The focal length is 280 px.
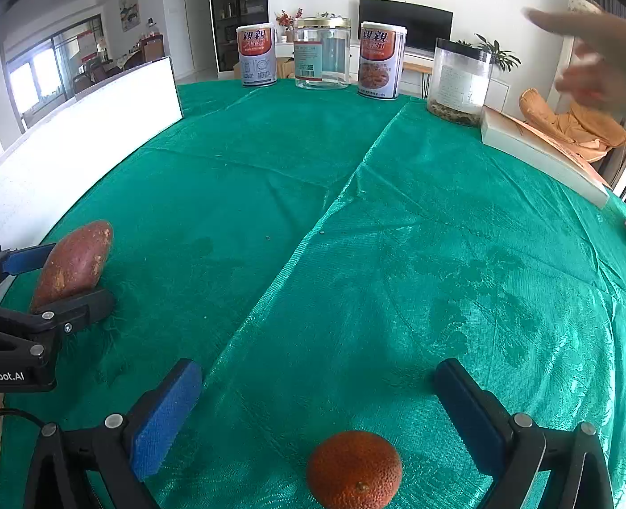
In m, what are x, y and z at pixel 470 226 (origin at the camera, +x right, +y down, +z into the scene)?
(0.109, -0.022, 0.168)

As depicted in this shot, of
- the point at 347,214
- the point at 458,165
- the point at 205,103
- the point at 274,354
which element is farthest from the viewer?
the point at 205,103

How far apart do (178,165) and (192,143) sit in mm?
48

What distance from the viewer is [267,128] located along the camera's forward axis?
0.271 meters

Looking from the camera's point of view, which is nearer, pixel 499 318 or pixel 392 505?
pixel 392 505

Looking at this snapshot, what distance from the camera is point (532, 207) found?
191mm

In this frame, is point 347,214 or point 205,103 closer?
point 347,214

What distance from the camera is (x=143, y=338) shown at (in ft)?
0.385

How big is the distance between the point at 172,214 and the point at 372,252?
0.141m

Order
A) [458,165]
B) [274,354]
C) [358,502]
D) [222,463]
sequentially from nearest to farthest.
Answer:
[358,502], [222,463], [274,354], [458,165]

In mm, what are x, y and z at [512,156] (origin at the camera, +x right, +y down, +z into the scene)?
(246, -130, 261)

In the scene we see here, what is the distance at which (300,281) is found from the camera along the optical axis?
13.9 cm

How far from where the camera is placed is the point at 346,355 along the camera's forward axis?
11.3 centimetres

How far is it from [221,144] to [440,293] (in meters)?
0.237

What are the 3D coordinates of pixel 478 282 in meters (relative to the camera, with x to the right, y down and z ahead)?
(0.096, 0.014, 0.137)

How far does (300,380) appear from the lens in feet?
0.348

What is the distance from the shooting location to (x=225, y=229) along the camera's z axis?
0.548 ft

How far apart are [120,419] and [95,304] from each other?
8.5 cm

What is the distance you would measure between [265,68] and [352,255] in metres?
0.417

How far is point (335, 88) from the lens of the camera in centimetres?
38.6

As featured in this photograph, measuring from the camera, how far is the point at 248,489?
0.244 ft

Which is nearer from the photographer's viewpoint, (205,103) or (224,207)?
(224,207)

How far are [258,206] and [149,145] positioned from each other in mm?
219
